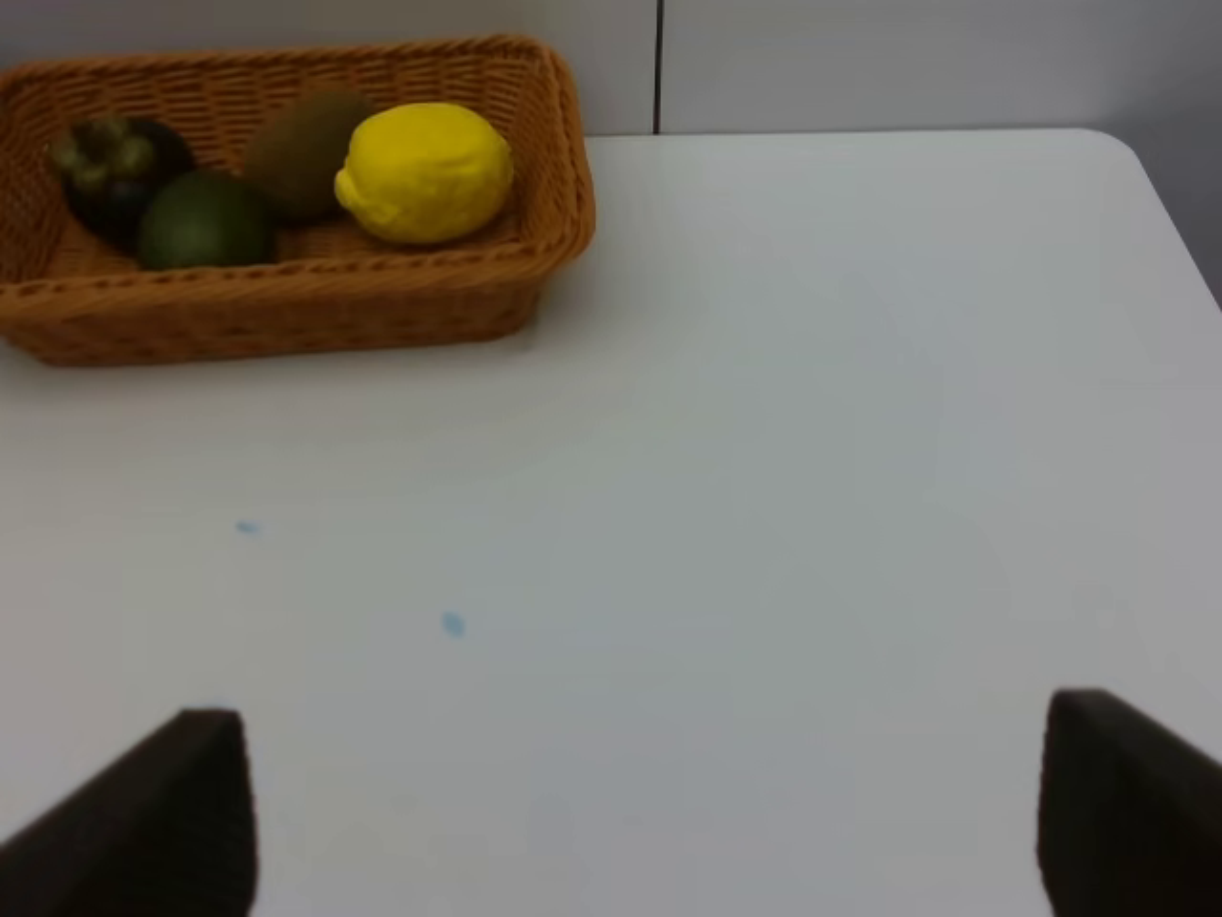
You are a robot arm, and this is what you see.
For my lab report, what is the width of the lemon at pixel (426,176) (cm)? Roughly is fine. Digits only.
8
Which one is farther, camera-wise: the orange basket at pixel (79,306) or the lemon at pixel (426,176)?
lemon
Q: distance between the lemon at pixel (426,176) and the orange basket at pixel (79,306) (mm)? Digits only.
164
